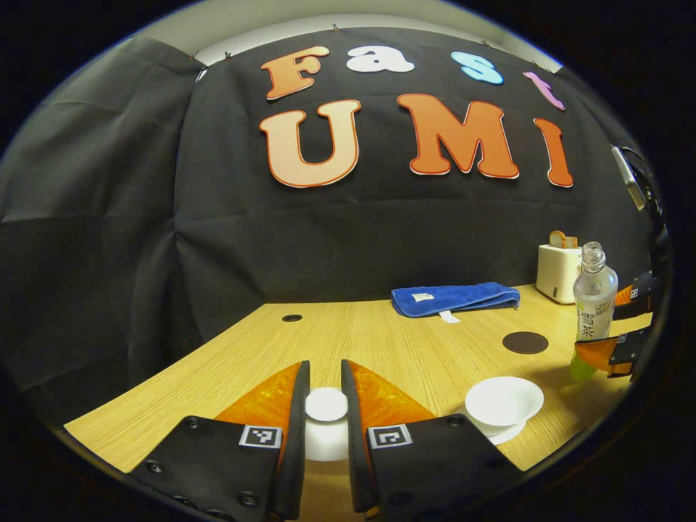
Question: How far off is the spot at (389, 195) from whoever took this picture? Give it in centimetres. Number only.
Answer: 61

Question: How far off is the spot at (454, 388) from whoever took this picture? Give it in centimetres. Number only.
Answer: 25

Question: How far off is the spot at (192, 395) from whoever took this picture? Give it in centimetres. Number only.
Answer: 22

